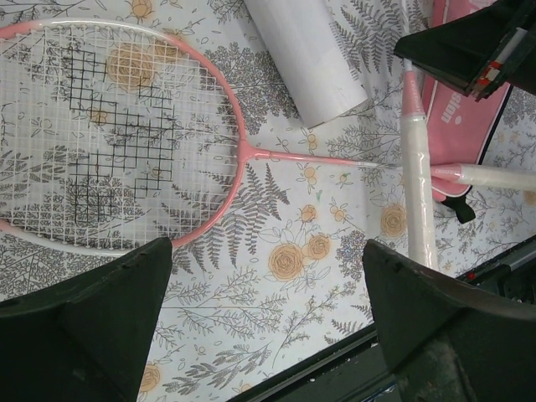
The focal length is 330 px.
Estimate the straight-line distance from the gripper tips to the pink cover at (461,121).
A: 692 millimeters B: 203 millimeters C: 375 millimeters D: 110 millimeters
C

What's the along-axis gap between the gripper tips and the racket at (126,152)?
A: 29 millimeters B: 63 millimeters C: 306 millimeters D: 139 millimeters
D

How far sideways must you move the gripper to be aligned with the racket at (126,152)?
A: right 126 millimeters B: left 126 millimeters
B

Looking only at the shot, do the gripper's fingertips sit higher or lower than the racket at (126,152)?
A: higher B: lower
B

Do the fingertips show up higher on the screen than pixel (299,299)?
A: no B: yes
B

